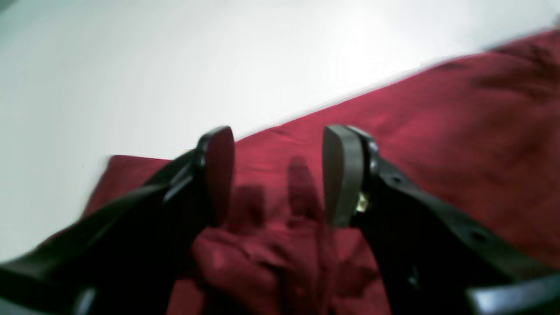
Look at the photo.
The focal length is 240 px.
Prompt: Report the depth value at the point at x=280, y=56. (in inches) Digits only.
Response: 9.1

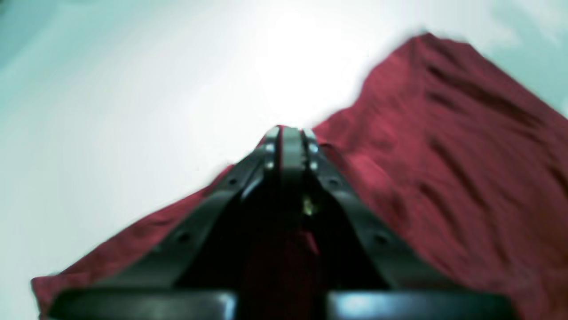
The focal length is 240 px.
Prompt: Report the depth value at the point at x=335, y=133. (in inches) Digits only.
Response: 7.3

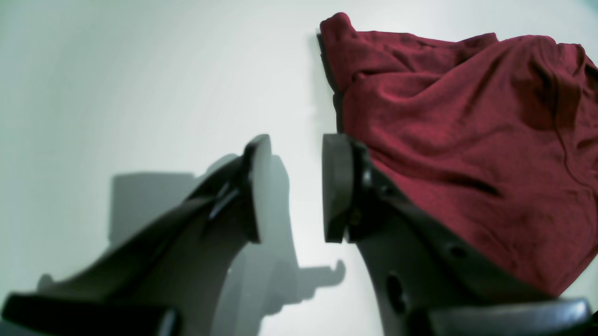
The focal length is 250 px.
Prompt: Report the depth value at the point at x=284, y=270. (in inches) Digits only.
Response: 5.9

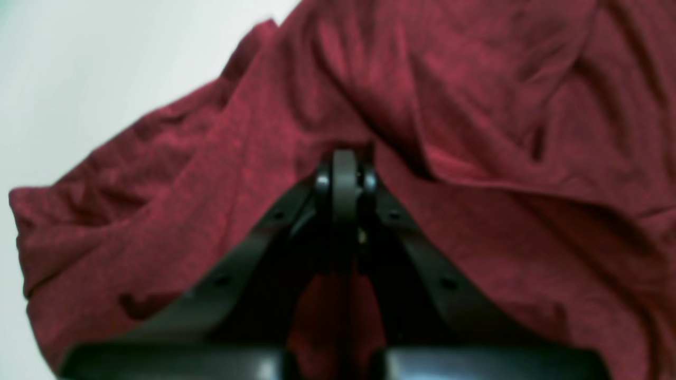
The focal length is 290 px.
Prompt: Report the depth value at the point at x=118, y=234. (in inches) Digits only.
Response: 5.2

